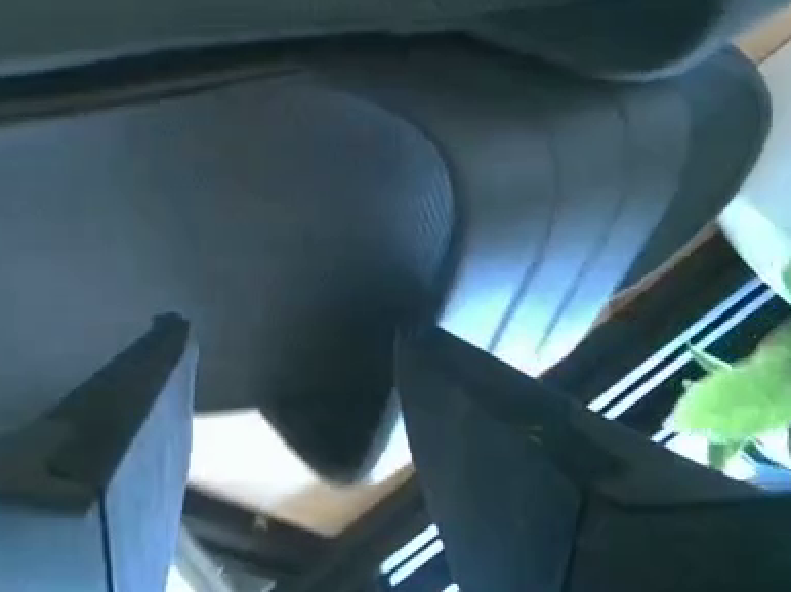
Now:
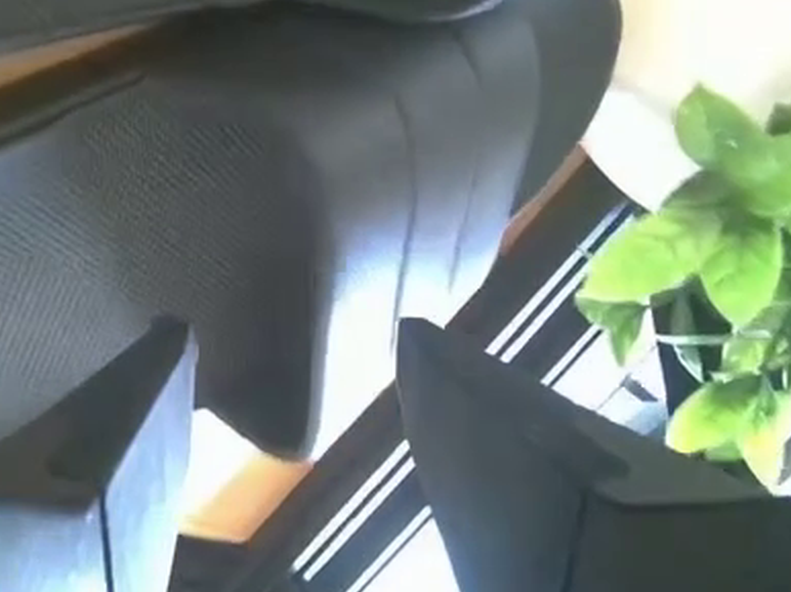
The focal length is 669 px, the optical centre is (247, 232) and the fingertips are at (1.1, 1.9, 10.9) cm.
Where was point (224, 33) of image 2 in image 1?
[397, 49]
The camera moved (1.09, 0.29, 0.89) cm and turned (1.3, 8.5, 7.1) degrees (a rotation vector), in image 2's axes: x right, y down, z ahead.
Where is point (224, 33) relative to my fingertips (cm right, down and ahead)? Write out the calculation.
In image 1: (397, 49)
Lens distortion: small
With the camera's turn undone = (397, 49) rotated by (-1.3, -8.5, -7.1) degrees = (273, 58)
Shift in x = 273 − 224 = 49 px
Pixels from centre = 273 − 247 = 26 px
Depth = (focal length × move right − pixels from centre × move ahead) / shift = (669 × 1.09 − 26 × 0.89) / 49 = (729.21 − 23.14) / 49 = 706.07 / 49 = 14.4 cm
Right of the camera = (x − centre x) × depth / focal length = (224 − 247) × 14.4 / 669 = -0.5 cm
Down from the camera = (y − centre y) × depth / focal length = (33 − 232) × 14.4 / 669 = -4.3 cm
From the fingertips = (right, down, depth) − fingertips = (-0.5, -4.3, 14.4) − (1.1, 1.9, 10.9) = (-1.6, -6.2, 3.5) cm
Between the fingers? no
